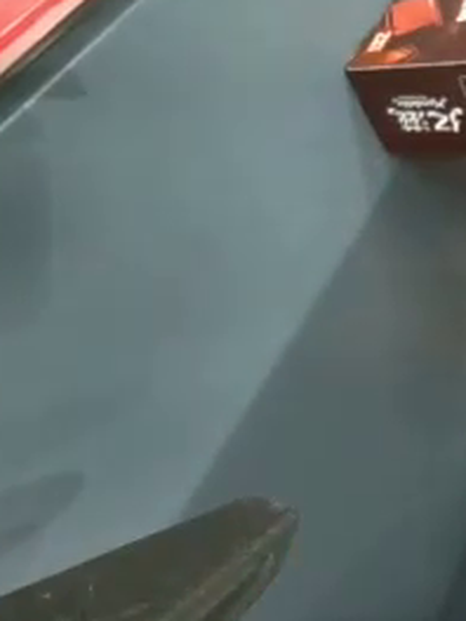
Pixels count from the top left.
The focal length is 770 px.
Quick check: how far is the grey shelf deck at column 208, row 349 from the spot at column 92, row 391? 41 mm
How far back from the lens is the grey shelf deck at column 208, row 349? 243 mm
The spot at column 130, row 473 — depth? 230 mm
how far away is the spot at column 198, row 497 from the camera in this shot 248 mm
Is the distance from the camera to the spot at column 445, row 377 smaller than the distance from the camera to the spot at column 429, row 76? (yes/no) no
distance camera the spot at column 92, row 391 218 mm
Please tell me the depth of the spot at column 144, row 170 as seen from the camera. 218 mm
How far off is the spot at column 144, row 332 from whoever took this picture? 227 mm
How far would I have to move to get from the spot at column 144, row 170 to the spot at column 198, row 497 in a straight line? 100 mm
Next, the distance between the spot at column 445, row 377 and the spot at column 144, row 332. 164 mm
